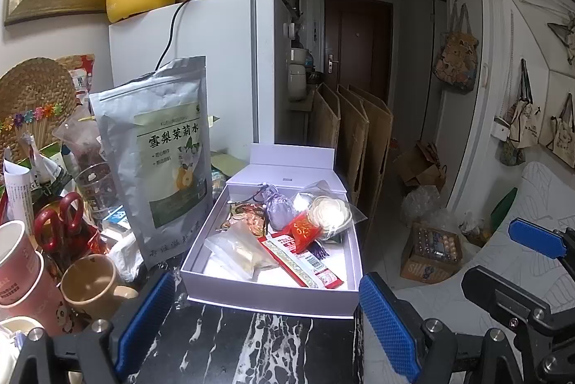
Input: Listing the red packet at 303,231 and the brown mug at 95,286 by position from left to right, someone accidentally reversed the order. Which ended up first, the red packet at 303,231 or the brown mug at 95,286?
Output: the red packet
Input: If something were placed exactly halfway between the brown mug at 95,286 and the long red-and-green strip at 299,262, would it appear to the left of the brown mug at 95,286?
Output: no
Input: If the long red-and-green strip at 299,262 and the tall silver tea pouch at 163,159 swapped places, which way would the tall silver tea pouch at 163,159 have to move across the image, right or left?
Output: right
